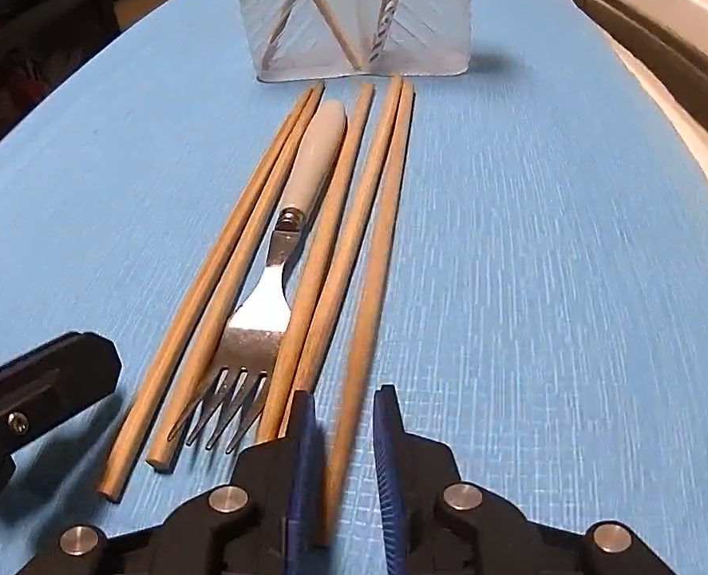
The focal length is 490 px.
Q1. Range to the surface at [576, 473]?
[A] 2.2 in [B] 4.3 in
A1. [B] 4.3 in

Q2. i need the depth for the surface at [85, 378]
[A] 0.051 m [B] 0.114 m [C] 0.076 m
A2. [B] 0.114 m

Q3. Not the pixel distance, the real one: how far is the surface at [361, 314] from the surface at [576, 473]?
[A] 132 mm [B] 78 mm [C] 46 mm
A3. [B] 78 mm

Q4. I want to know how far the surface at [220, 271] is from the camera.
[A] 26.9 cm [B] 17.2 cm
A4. [B] 17.2 cm

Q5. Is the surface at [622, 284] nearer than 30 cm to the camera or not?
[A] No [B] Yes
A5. [B] Yes

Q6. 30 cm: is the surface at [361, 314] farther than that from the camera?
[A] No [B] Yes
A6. [A] No

